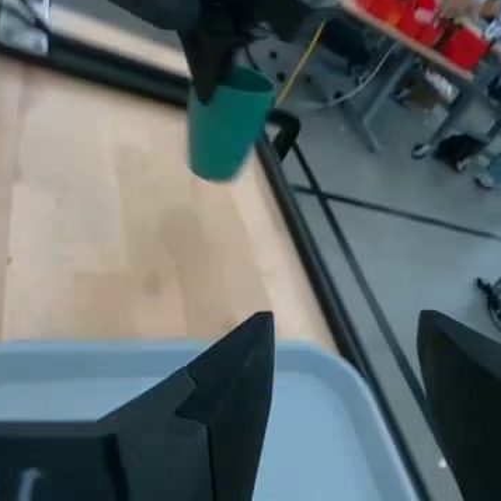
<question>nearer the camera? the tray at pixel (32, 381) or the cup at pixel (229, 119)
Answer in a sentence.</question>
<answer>Between the tray at pixel (32, 381) and the cup at pixel (229, 119), the one closer to the camera is the tray.</answer>
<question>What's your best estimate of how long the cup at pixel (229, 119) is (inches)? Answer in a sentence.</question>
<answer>The length of the cup at pixel (229, 119) is about 4.4 in.</answer>
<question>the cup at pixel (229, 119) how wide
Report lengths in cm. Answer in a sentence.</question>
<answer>For the cup at pixel (229, 119), the width is 6.8 cm.</answer>
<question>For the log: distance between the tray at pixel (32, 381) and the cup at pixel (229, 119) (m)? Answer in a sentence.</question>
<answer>The segment joining the tray at pixel (32, 381) and the cup at pixel (229, 119) has a length of 0.258 m.</answer>
